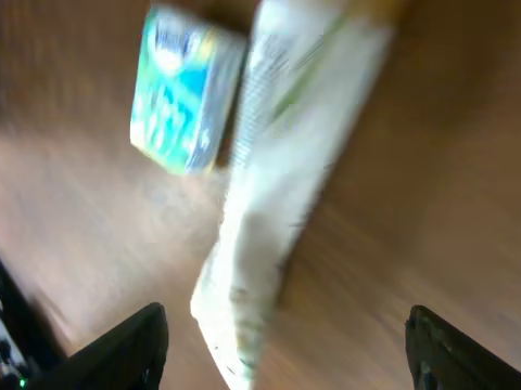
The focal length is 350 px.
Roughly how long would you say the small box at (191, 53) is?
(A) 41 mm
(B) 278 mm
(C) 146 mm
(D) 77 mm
D
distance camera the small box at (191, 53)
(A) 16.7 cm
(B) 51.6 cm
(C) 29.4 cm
A
